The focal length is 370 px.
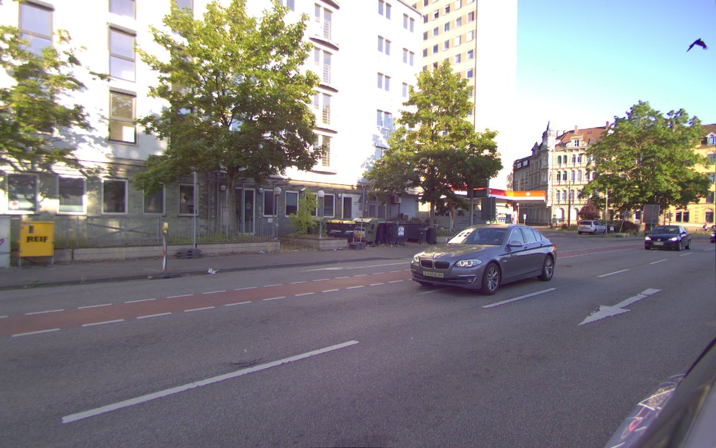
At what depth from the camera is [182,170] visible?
51.3 feet

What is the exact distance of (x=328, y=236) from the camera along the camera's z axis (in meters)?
18.5

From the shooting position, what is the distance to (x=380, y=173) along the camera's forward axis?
22731 mm

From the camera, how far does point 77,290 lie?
26.6 ft

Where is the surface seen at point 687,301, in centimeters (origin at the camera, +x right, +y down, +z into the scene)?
(626, 147, 694)

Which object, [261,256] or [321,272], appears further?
[261,256]

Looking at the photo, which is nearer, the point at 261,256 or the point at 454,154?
the point at 261,256

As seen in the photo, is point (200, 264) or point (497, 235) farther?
point (200, 264)

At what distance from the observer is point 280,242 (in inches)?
640

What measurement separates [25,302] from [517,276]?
32.7 feet

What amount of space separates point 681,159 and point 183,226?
184 feet

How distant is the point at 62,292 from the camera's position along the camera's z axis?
7.96 meters

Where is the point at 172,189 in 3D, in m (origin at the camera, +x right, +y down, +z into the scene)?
(-9.06, -1.47, 18.60)

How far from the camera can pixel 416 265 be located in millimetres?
8490

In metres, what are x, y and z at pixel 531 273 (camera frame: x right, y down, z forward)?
(4.28, 1.24, 8.91)

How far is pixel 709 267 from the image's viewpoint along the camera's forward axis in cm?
1253

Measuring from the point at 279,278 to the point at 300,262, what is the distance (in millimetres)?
3609

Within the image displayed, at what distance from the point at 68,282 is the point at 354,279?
7.06 m

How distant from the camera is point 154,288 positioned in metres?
8.31

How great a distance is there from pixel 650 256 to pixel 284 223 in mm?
18667

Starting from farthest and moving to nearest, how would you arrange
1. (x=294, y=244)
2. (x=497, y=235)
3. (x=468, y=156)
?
(x=468, y=156) > (x=294, y=244) > (x=497, y=235)

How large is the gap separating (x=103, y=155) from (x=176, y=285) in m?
11.5

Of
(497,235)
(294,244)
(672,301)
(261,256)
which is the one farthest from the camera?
(294,244)
